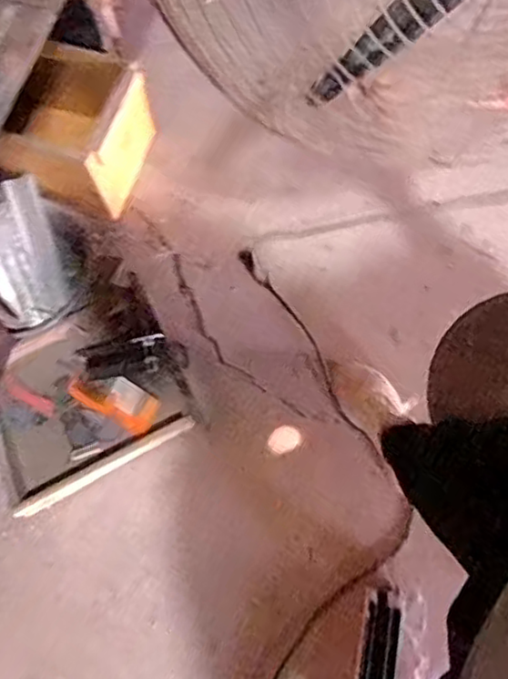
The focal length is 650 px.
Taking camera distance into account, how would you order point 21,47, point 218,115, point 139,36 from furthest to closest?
1. point 218,115
2. point 139,36
3. point 21,47

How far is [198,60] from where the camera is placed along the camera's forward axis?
1437 mm

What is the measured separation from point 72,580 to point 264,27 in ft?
4.188

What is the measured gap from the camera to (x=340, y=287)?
1551 millimetres

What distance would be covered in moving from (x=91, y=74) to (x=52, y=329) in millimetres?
594

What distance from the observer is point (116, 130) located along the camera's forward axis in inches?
57.35

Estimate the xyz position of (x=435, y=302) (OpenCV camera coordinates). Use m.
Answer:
(0.443, -0.101, 1.583)

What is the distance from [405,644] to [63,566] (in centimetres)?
70.4

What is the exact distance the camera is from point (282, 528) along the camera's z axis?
1481mm

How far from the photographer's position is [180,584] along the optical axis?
144.7cm

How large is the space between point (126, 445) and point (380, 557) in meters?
0.583

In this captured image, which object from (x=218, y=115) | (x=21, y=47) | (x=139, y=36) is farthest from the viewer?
(x=218, y=115)

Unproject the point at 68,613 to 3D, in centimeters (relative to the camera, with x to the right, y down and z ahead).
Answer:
(-37.5, 53.5, 143.6)

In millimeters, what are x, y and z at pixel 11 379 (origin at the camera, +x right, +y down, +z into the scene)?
(-526, 75, 1440)

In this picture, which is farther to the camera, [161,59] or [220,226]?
[220,226]

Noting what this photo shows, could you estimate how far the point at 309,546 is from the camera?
147.4 cm

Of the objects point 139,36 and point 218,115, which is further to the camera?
point 218,115

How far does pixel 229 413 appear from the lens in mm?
1480

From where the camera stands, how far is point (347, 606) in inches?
58.22

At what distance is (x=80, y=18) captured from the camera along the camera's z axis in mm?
1307

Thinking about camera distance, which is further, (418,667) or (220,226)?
(220,226)

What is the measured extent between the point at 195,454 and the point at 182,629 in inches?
13.01

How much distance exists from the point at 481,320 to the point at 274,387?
18.38 inches
